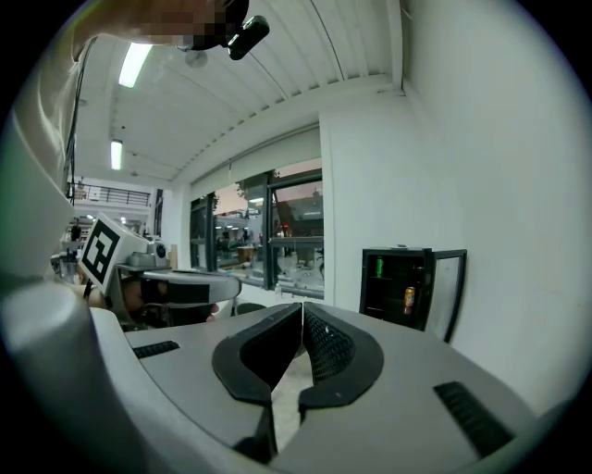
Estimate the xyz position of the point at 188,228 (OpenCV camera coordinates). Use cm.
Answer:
(-295.5, -21.1, 300.0)

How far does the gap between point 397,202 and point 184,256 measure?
4.294m

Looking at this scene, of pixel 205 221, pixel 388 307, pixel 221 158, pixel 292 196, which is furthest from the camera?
pixel 205 221

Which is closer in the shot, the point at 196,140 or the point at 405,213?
the point at 405,213

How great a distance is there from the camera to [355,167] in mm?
1168

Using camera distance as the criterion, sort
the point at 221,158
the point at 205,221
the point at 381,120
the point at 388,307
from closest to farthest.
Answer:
the point at 388,307 < the point at 381,120 < the point at 221,158 < the point at 205,221

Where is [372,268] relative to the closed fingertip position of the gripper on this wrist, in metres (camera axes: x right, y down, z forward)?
(0.446, 0.148, 0.723)

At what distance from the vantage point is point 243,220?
7.286 feet

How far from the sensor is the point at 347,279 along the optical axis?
1187mm

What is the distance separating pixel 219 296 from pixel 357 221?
1.189m

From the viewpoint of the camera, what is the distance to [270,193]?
1.925 m

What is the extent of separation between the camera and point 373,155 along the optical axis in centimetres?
109.5

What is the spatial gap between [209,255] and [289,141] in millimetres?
2674

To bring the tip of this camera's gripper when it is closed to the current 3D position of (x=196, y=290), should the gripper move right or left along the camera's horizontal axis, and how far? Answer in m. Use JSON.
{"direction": "left", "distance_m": 0.101}

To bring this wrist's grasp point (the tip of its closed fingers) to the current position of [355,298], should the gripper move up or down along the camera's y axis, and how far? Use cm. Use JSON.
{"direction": "down", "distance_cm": 50.0}

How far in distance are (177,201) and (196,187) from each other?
80.2 centimetres

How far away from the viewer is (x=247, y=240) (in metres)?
2.193

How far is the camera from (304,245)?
1.672m

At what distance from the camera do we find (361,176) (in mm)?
1150

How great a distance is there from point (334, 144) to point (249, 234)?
1.745 meters

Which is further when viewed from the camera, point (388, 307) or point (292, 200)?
point (292, 200)

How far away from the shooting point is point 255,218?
6.814ft

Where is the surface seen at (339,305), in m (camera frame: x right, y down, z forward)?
(0.331, 0.638, 1.206)

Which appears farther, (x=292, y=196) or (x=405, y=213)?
(x=292, y=196)

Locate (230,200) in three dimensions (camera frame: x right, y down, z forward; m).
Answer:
(-1.328, -0.659, 2.353)

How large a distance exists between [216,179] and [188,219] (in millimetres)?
1507

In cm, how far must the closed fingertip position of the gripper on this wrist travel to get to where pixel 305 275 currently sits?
171.3
